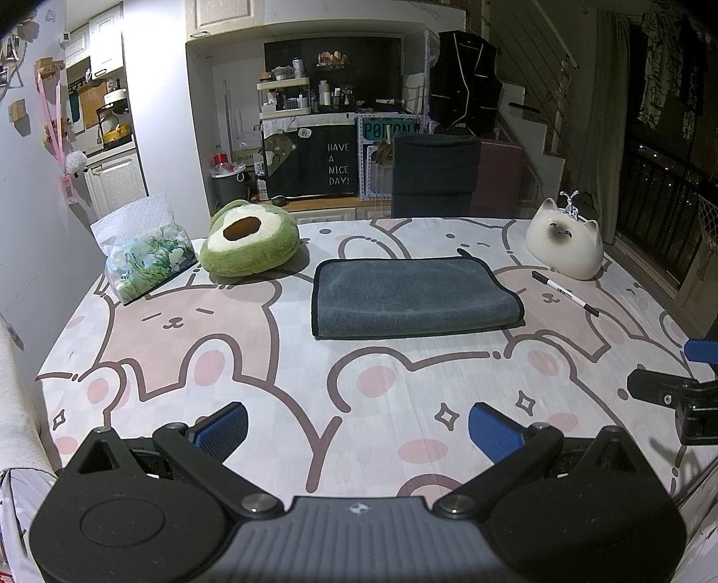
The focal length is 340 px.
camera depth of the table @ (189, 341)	43.2 cm
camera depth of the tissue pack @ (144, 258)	50.6 cm
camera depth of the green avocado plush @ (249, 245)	49.2 cm
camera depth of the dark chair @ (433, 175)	122.5 cm
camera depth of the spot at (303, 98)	171.7 cm
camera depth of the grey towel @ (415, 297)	48.5 cm
